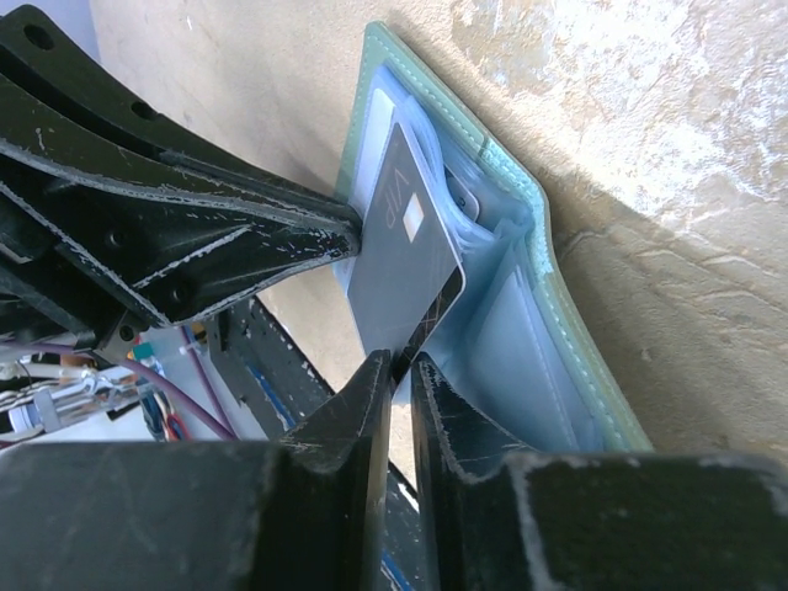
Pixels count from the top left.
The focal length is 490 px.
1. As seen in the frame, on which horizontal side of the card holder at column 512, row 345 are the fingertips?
Left
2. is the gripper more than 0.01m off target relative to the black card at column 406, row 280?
Yes
